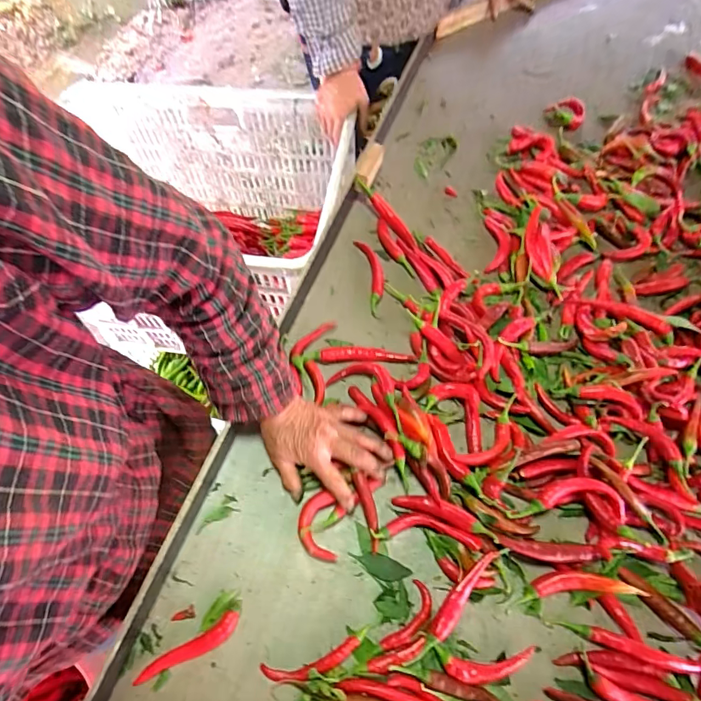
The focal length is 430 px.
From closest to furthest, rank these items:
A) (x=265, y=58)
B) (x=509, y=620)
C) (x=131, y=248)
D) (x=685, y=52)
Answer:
(x=131, y=248) → (x=509, y=620) → (x=685, y=52) → (x=265, y=58)

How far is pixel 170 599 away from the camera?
1.369 ft

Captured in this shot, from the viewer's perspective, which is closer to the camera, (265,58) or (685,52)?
(685,52)

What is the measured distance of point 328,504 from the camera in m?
0.479

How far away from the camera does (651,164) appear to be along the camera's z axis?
0.812 metres

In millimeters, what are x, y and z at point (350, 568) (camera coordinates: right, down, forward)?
(0, 246, 448)

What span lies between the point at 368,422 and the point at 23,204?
0.404 meters

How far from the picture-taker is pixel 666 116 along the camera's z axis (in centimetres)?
91.0

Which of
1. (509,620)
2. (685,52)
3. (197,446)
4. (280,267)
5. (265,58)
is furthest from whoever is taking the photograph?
(265,58)

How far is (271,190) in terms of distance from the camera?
42.87 inches

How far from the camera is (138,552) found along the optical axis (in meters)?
0.381

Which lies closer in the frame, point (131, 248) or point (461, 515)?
point (131, 248)

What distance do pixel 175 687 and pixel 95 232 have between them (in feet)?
1.399

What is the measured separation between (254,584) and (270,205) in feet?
3.085

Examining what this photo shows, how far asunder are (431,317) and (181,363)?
77.5 centimetres

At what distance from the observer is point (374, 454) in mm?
488

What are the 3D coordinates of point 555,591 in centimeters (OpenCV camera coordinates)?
(21.8, 26.0, 43.7)

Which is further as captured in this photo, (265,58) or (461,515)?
(265,58)

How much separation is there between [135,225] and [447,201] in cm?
60.9

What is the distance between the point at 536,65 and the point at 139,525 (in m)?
1.106

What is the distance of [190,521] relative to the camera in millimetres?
462

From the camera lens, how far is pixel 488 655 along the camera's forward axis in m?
0.408

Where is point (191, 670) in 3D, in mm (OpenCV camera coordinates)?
(-163, 327, 385)
